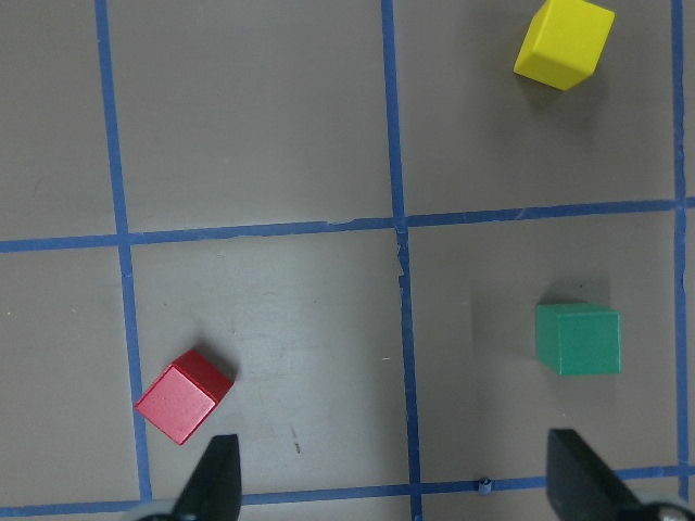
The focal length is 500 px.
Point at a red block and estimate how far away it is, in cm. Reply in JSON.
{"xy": [189, 390], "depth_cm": 39.5}
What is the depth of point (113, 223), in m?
0.436
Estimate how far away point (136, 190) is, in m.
0.434
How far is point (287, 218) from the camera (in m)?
0.436
